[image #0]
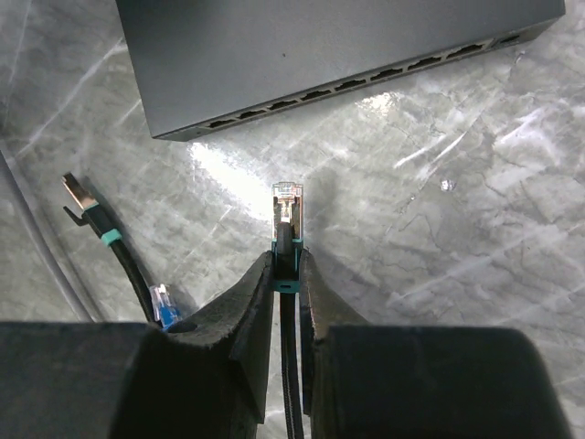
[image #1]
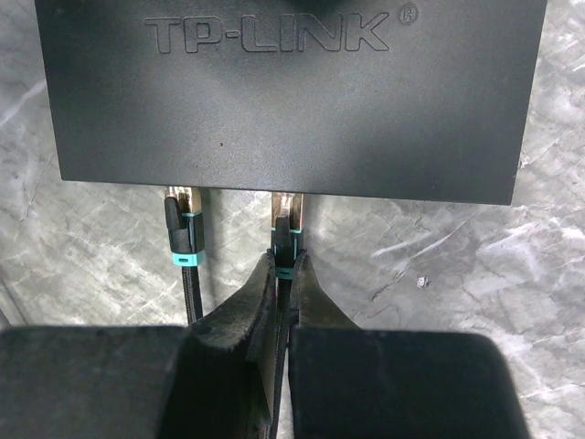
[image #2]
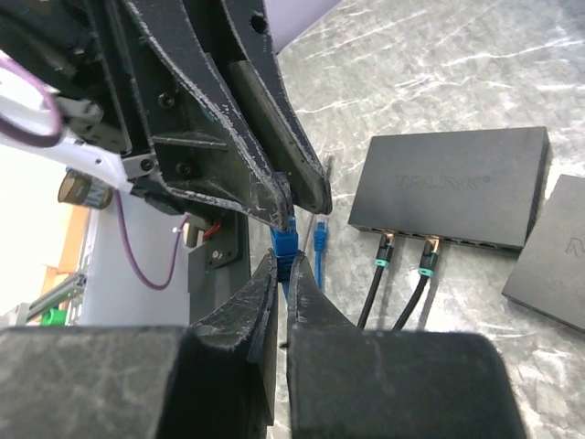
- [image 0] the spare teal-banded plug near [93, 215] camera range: 19 centimeters
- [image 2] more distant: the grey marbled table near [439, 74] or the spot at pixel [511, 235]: the grey marbled table near [439, 74]
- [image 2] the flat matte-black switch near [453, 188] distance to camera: 31 centimeters
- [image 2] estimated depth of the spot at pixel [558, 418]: 24 centimeters
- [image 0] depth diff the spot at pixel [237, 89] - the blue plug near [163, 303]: -4 centimeters
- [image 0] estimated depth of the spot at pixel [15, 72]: 20 centimeters
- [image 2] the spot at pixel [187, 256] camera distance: 57 centimeters
